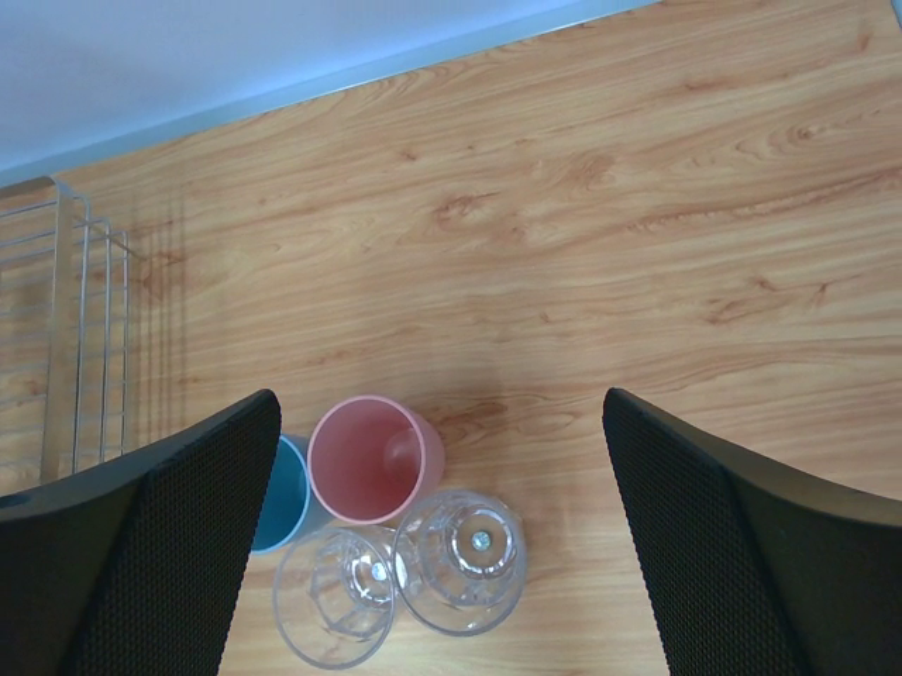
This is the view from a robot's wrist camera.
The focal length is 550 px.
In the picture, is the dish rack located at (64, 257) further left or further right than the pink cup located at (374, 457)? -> left
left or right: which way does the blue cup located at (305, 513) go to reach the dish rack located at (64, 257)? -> left
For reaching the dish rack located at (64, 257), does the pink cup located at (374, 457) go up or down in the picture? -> up
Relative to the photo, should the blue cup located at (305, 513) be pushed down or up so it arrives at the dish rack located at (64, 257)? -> up
